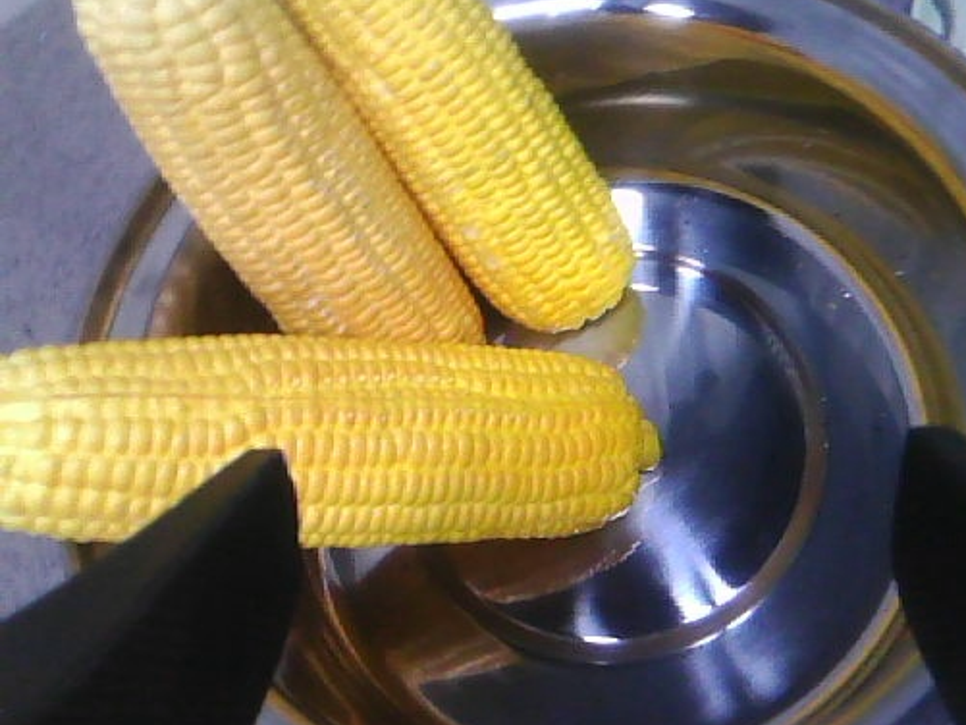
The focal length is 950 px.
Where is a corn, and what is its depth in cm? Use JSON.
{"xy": [234, 103], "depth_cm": 21.0}
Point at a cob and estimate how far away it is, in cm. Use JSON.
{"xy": [409, 440], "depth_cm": 21.8}
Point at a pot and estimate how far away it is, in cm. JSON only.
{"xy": [872, 263], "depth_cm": 29.2}
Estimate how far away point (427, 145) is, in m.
0.253
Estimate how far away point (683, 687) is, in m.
0.264
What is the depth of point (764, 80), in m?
0.284
